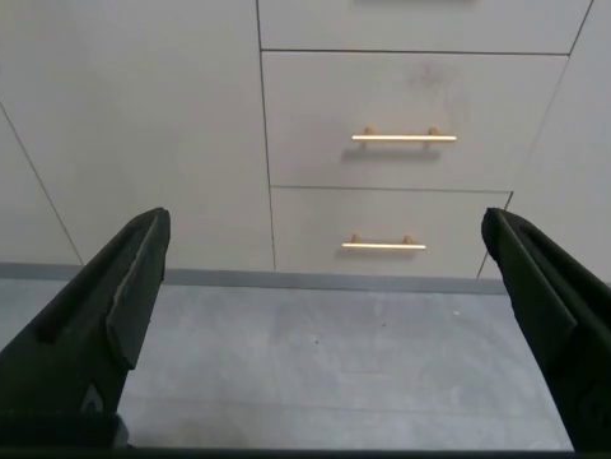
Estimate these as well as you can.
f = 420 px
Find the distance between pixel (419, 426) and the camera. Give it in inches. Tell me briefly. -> The camera is separated from pixel (419, 426) by 28.2 in.
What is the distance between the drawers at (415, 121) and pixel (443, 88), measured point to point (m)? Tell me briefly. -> distance from the drawers at (415, 121) to pixel (443, 88) is roughly 0.060 m
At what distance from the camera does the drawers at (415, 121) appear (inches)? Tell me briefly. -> The drawers at (415, 121) sits 24.8 in from the camera.
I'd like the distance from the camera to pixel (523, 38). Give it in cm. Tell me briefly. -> The camera sees pixel (523, 38) at a depth of 54.3 cm.
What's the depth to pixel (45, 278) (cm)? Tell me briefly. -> The camera is separated from pixel (45, 278) by 94.8 cm.
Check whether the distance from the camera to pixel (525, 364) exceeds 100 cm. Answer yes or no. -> No
